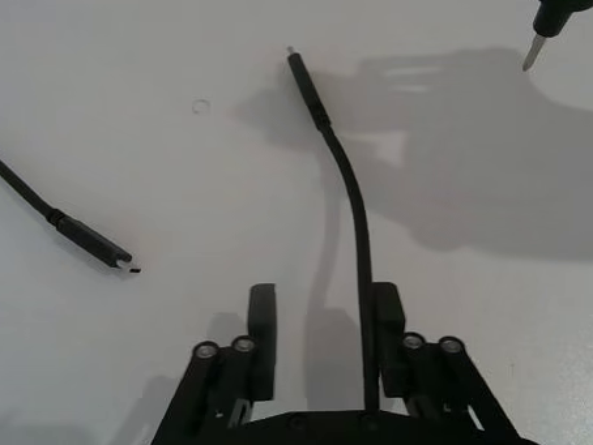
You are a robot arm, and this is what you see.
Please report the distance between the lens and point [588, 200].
0.223 meters

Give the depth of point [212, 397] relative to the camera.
0.133 meters

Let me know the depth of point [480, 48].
0.263 meters

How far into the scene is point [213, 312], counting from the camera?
0.184 meters

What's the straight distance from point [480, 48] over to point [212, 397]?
0.220 meters

